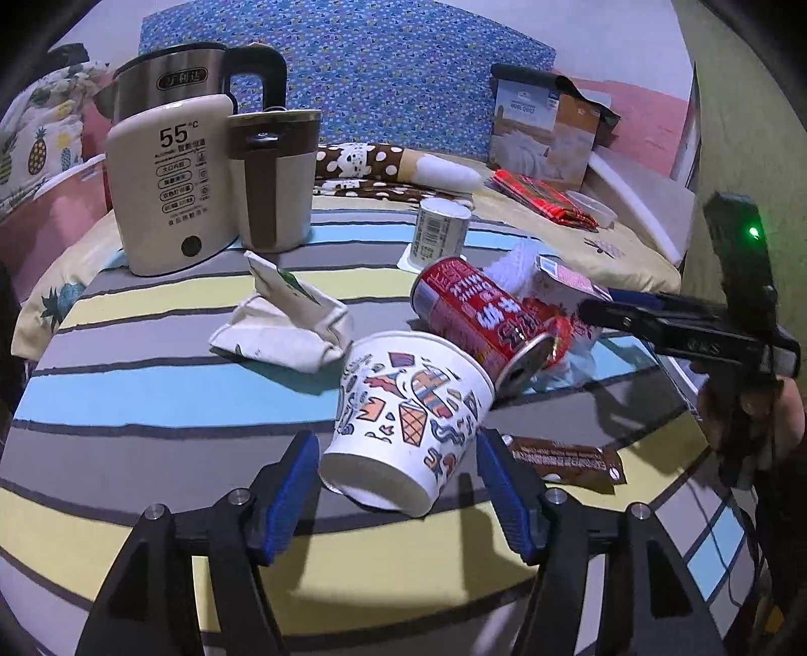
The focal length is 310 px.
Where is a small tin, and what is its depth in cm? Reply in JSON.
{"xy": [441, 228], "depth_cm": 24.4}
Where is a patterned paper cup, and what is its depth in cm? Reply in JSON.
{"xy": [416, 397], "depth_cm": 12.3}
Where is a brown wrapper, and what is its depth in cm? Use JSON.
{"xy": [592, 468], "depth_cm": 13.8}
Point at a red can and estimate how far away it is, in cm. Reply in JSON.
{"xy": [460, 304], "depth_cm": 17.1}
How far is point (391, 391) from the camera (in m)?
0.124
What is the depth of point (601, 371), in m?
0.216
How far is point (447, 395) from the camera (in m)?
0.128
